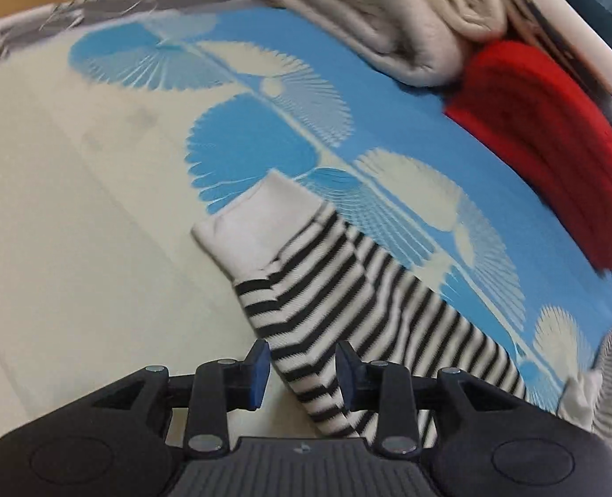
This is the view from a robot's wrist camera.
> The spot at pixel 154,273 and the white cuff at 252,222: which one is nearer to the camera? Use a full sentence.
Between the spot at pixel 154,273 and the white cuff at 252,222, the one closer to the camera is the spot at pixel 154,273.
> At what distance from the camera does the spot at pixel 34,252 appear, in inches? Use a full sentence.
In this image, the depth of the spot at pixel 34,252 is roughly 7.6 inches.
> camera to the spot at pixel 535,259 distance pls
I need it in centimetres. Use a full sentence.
The spot at pixel 535,259 has a depth from the camera of 46.6 centimetres.
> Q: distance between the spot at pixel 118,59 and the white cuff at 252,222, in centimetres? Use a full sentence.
Measured in 3D, the distance from the spot at pixel 118,59 to the white cuff at 252,222 is 32.9 centimetres.
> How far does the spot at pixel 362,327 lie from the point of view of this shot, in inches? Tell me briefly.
The spot at pixel 362,327 sits 9.7 inches from the camera.
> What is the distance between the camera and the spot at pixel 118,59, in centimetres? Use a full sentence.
Measured from the camera, the spot at pixel 118,59 is 34.6 centimetres away.
